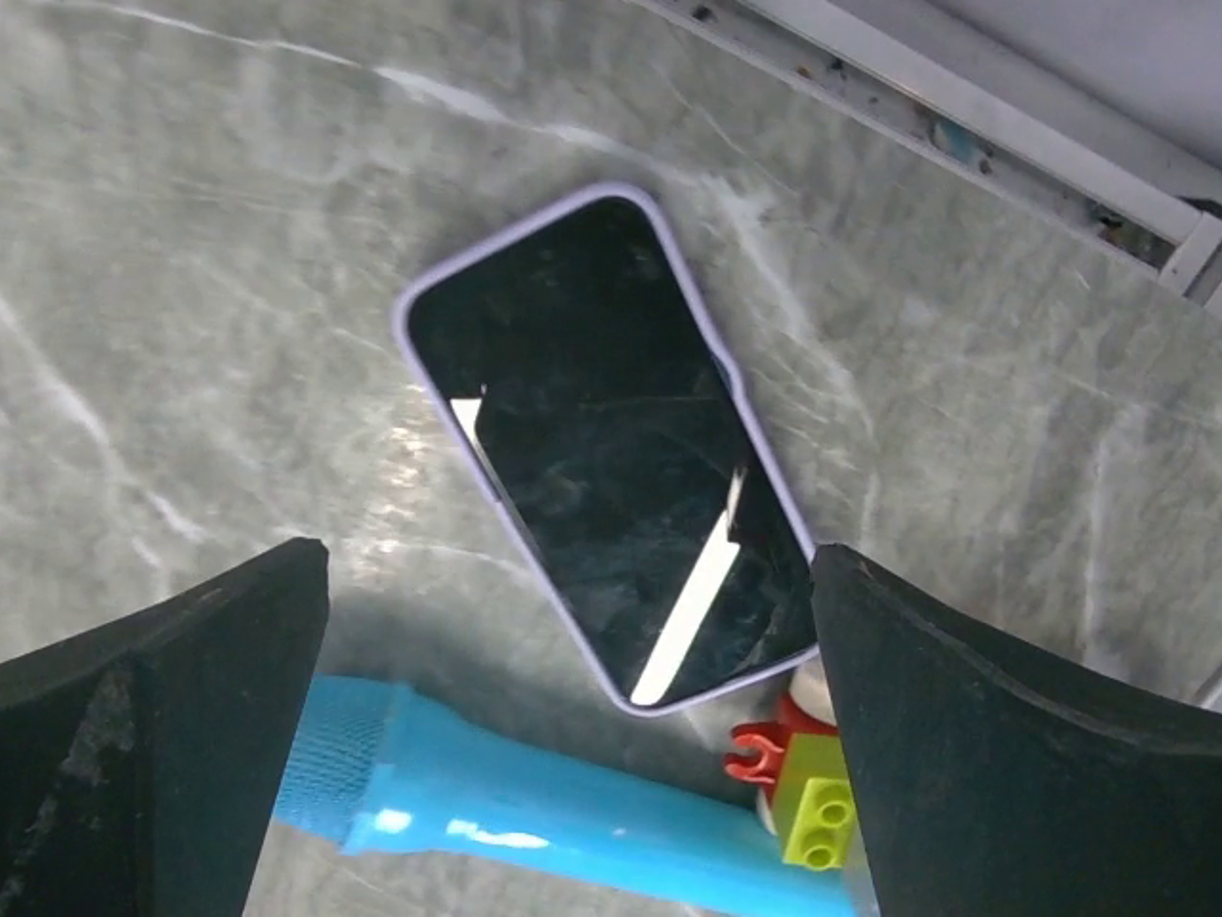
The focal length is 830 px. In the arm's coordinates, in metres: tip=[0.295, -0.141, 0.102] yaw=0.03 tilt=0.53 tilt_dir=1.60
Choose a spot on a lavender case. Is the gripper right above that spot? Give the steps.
Lavender case: at (608, 446)
Going straight down, the gripper lands at: (578, 424)
Offset right in the image ~ 0.008 m
Offset up in the image ~ -0.006 m
Image right, in the arm's axes = (cos(yaw), sin(yaw)) = (cos(0.03), sin(0.03)) = (1.000, 0.030)
Image up, in the arm's axes = (-sin(yaw), cos(yaw)) = (-0.030, 1.000)
Move = offset right * image right + offset up * image up = 0.008 * (1.000, 0.030) + (-0.006) * (-0.030, 1.000) = (0.008, -0.006) m
New position = tip + move = (0.295, -0.141) + (0.008, -0.006) = (0.303, -0.147) m
Length of the move = sqrt(0.008**2 + (-0.006)**2) = 0.010 m
Lined up (within 0.02 m)? 0.010 < 0.02, so yes
